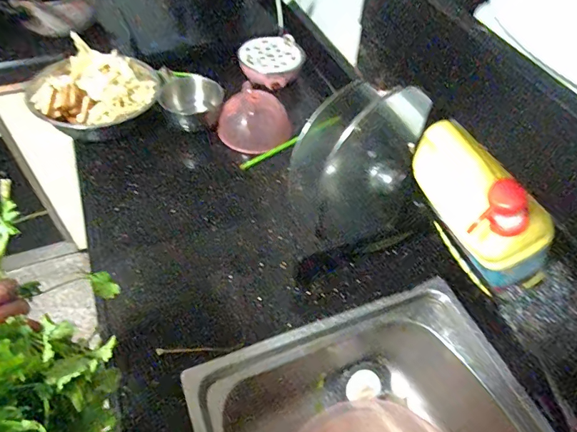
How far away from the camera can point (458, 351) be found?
620 millimetres

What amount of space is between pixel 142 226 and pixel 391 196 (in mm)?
441

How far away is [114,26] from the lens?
4.026ft

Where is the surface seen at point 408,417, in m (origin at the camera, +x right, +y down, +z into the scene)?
(0.205, 0.346, 0.725)

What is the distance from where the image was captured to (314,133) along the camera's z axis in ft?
1.907

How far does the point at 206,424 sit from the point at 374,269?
12.92 inches

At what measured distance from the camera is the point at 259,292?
66.3 centimetres

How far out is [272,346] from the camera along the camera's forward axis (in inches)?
23.95

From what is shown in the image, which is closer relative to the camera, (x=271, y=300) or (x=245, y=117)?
(x=271, y=300)

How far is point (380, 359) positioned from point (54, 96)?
766 mm

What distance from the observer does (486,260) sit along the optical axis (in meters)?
0.405

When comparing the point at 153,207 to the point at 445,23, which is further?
the point at 153,207

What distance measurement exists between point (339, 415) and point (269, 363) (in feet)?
0.517

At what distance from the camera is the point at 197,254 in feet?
2.243

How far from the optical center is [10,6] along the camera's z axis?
947 mm

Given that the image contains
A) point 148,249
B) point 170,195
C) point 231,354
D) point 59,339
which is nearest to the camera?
point 59,339

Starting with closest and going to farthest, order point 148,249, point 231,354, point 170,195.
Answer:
point 231,354 → point 148,249 → point 170,195

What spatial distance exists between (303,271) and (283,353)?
13.1 cm

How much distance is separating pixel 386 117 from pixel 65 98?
61.4cm

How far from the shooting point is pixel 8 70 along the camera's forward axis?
1.029m

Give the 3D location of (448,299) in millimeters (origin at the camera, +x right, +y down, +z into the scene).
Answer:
(248, 129, 657)

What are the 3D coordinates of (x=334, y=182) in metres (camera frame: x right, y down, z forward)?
(0.068, -0.050, 0.625)
